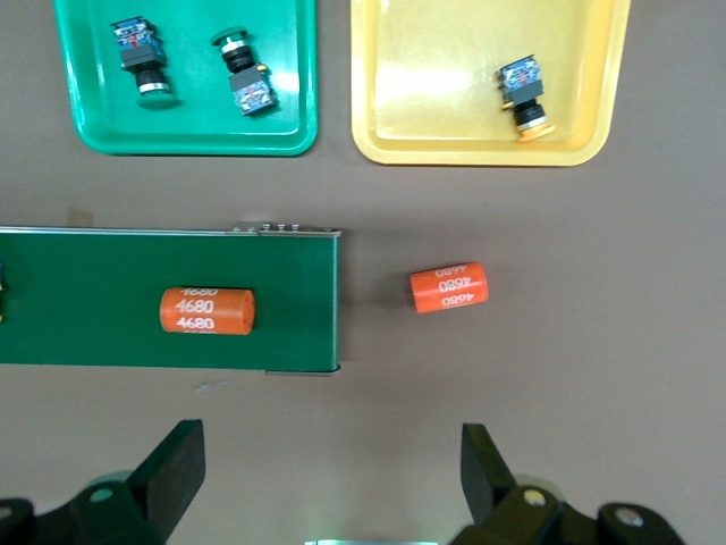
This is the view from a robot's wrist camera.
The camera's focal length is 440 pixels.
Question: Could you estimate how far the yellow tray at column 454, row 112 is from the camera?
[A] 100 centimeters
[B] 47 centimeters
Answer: B

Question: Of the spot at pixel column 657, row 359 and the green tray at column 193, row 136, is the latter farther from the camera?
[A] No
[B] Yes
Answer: A

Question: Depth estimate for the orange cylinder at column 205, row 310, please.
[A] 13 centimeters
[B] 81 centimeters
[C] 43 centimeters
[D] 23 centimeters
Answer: C

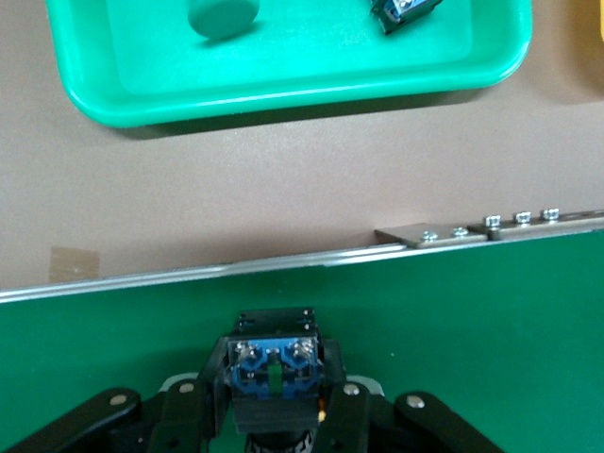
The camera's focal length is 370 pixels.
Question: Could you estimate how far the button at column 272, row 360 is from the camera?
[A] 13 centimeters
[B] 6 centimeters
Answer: A

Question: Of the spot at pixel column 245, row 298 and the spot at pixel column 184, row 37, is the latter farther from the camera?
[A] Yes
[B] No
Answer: A

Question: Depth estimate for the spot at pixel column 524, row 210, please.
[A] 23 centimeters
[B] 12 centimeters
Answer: A

